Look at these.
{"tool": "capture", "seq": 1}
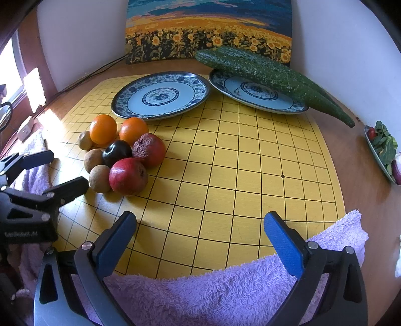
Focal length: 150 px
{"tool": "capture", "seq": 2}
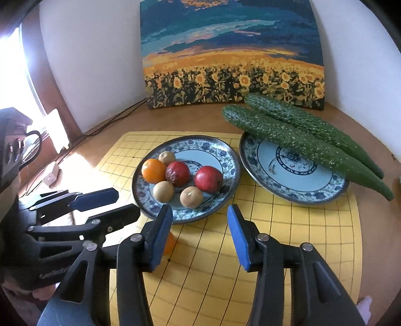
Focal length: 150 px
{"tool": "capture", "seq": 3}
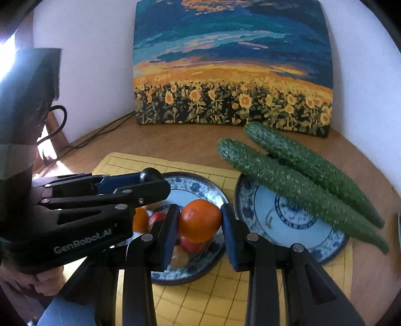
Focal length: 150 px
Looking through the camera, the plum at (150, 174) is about 14cm away.
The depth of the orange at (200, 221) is 10cm.
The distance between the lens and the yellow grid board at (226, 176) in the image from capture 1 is 13cm.
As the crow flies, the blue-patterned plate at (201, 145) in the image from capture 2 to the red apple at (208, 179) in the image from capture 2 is 9cm.
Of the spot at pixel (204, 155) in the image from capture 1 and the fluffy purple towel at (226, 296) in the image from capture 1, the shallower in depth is the fluffy purple towel at (226, 296) in the image from capture 1.
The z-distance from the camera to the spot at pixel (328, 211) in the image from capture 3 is 11cm.
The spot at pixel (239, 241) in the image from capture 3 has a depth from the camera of 7cm.
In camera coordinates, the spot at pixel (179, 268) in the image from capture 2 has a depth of 13cm.
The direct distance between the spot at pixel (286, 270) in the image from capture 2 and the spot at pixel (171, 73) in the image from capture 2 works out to 45cm.
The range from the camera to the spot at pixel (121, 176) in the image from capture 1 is 10cm.
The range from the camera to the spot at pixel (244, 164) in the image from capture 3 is 17cm.
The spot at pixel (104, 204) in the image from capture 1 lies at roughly 11cm from the camera.
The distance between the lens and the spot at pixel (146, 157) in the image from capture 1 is 12cm.
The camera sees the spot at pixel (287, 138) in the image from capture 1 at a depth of 16cm.
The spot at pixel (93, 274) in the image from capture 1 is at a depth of 4cm.
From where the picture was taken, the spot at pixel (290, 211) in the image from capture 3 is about 16cm away.
